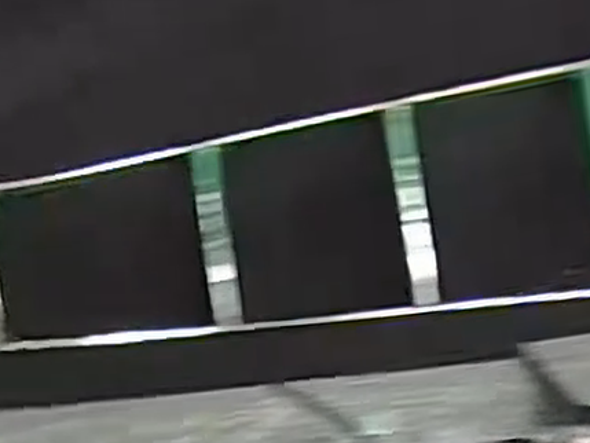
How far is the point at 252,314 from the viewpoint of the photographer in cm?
39.9

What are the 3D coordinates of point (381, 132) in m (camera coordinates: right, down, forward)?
(0.035, -0.036, 0.405)

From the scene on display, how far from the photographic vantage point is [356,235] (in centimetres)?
40.1

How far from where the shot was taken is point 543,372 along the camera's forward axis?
1.425 ft

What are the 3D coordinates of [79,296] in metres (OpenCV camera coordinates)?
(-0.088, 0.030, 0.401)

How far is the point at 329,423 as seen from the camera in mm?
430

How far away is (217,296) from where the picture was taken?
397mm

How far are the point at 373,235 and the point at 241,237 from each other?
5.3cm

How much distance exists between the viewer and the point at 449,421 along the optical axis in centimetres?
43.8

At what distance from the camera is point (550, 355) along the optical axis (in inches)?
17.06

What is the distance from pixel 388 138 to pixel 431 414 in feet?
0.407

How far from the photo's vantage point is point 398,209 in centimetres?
40.2

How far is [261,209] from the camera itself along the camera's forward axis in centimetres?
40.2

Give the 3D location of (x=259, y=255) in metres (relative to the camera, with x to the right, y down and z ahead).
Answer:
(-0.015, 0.014, 0.401)
